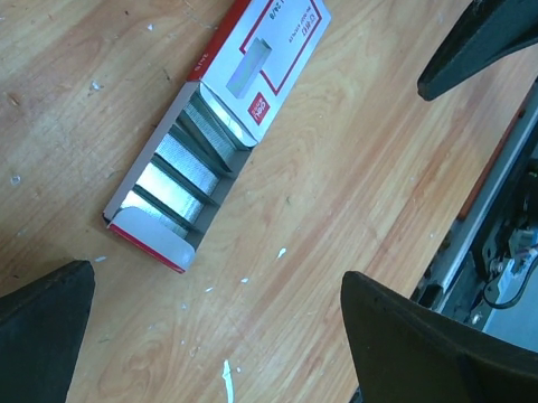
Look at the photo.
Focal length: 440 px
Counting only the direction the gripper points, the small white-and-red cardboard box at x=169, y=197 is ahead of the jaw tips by 27 millimeters.
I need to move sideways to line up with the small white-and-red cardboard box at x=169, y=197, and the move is 16 millimeters left.
